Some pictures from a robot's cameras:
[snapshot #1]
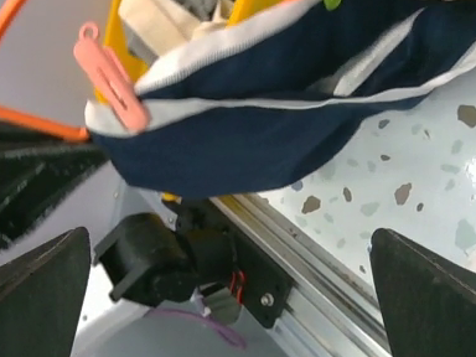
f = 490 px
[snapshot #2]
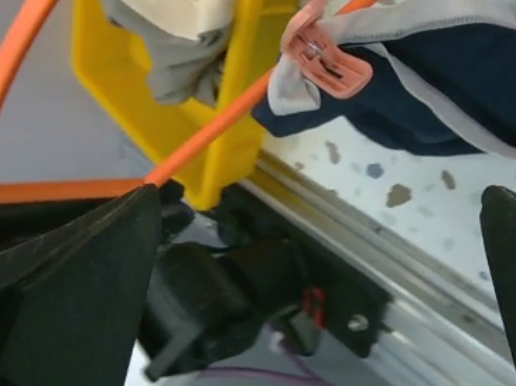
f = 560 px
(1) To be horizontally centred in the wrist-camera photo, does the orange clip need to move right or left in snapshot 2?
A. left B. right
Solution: A
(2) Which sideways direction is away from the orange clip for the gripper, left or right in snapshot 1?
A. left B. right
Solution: B
